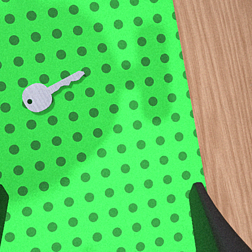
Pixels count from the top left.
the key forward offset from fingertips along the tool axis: 0.089 m
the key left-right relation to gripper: Left
